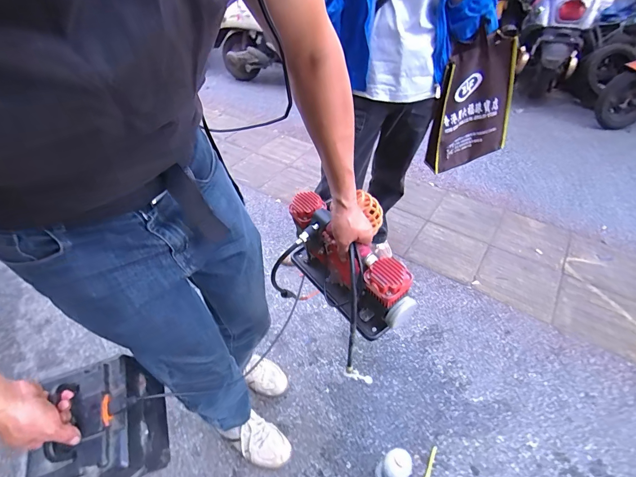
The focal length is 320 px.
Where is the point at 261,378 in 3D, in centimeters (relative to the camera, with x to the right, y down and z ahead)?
(-18.0, 44.3, 100.7)

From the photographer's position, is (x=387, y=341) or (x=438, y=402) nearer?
(x=438, y=402)

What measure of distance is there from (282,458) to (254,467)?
8.8 centimetres

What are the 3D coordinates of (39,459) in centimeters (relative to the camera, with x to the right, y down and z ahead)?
(-44.5, 35.3, 50.4)

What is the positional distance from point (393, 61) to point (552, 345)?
1068mm

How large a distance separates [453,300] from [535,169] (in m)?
1.045

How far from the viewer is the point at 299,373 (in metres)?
1.077

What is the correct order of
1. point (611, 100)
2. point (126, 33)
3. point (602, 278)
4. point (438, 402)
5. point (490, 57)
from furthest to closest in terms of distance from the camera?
1. point (611, 100)
2. point (602, 278)
3. point (438, 402)
4. point (490, 57)
5. point (126, 33)

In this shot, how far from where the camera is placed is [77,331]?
1.184 m

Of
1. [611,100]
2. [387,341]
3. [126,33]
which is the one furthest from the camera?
[611,100]

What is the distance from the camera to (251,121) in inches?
96.88

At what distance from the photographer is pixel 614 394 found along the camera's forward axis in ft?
3.312

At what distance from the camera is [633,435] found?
3.085 ft

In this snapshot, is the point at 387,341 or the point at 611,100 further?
the point at 611,100

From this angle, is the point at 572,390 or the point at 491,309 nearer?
the point at 572,390

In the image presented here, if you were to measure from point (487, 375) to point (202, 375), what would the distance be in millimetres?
917

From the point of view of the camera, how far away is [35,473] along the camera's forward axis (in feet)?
1.620

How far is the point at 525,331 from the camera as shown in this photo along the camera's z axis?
1162mm

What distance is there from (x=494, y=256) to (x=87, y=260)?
4.780 feet

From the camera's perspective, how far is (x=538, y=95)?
216.5cm

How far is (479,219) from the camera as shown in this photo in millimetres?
1557

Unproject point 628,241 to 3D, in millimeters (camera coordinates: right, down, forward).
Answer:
(1329, 13, 1400)

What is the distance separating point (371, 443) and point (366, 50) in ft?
3.576
